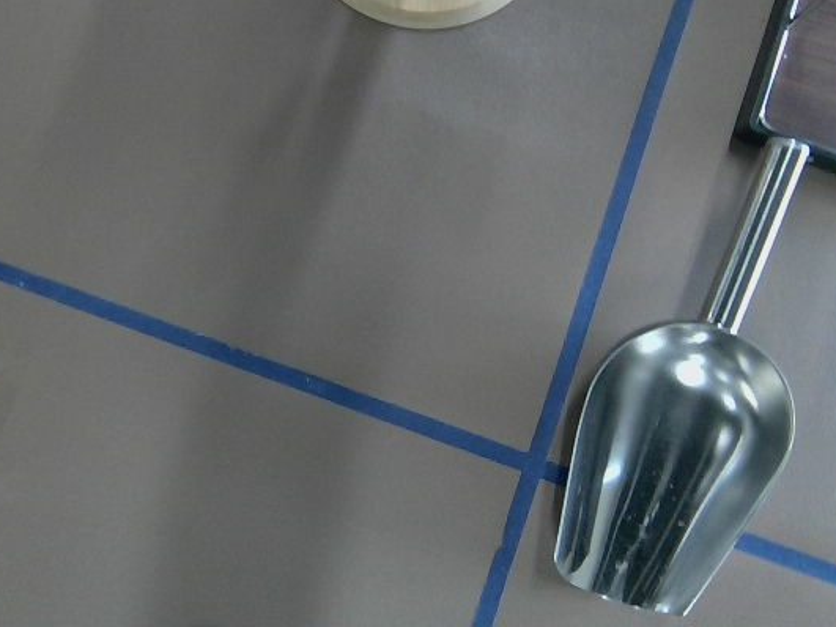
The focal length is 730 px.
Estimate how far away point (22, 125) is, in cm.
40.1
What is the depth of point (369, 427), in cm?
38.1
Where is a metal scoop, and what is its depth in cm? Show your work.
Pixel: (687, 418)
Endpoints: (639, 333), (793, 426)
Span in the image = sqrt((793 - 639)^2 + (426 - 333)^2) = 180 px
Real span: about 8.2 cm
Depth = focal length * real span / span in the image = 730 * 8.2 / 180 = 33.3 cm
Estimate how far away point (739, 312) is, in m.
0.345
